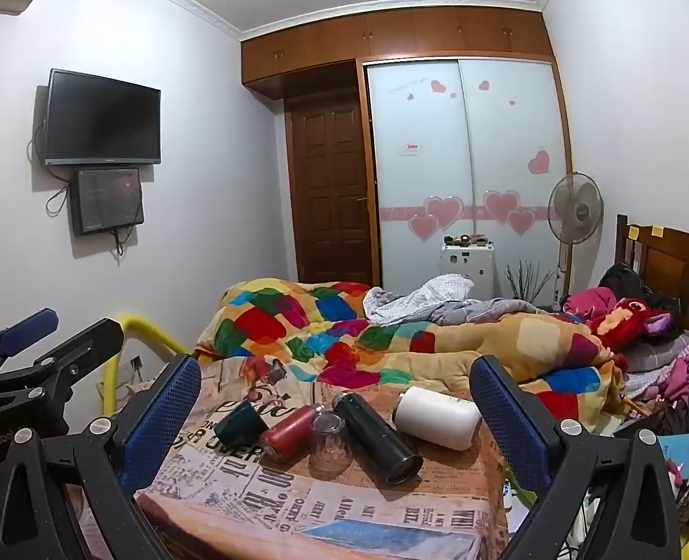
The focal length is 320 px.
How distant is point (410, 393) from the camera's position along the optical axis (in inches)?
19.96

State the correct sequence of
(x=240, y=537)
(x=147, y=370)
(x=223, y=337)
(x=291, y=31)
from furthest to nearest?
(x=291, y=31), (x=147, y=370), (x=223, y=337), (x=240, y=537)

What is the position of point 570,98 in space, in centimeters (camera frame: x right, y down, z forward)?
(164.1, -127.0, 159.5)

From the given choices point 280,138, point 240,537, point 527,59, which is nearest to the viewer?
point 240,537

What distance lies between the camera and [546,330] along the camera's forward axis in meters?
0.740

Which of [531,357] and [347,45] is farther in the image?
[347,45]

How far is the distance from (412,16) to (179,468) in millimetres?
2843

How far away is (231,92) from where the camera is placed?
2.157 meters

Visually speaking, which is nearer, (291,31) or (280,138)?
(291,31)

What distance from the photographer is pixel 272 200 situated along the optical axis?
2.965 metres

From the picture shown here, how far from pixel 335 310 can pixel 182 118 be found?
5.147 feet

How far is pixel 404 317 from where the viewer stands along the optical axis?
111.8 centimetres

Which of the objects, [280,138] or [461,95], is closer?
[461,95]

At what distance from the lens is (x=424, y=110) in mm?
2058

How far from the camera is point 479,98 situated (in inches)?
75.23

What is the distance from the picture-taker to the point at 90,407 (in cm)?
107.2

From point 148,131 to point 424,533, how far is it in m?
1.891

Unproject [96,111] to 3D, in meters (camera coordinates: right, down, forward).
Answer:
(-1.128, -0.762, 0.988)

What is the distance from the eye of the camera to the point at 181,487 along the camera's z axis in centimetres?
40.3

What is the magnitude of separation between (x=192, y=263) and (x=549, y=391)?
195.8cm

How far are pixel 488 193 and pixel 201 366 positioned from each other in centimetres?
208.3

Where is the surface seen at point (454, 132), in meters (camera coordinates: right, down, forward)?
(0.804, -1.050, 2.045)

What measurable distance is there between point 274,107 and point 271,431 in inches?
125.33
